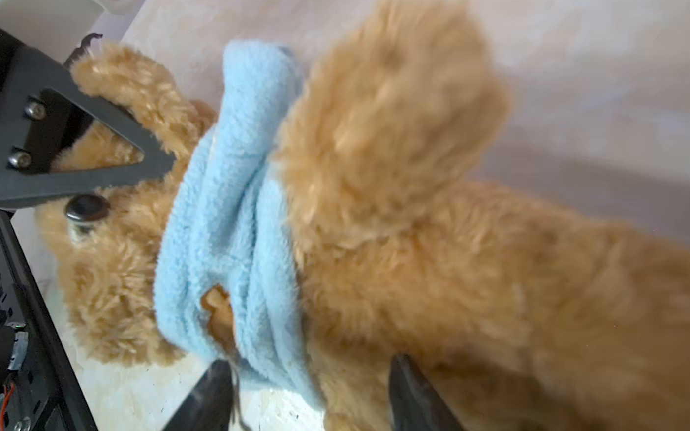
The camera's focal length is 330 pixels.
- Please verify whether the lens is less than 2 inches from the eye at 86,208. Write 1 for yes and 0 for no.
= 0
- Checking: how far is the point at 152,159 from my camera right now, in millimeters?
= 134
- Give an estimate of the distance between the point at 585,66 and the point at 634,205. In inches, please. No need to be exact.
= 3
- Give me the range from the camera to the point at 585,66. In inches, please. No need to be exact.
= 7
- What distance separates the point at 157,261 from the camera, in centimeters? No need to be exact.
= 12
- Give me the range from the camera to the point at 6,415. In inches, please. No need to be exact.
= 12
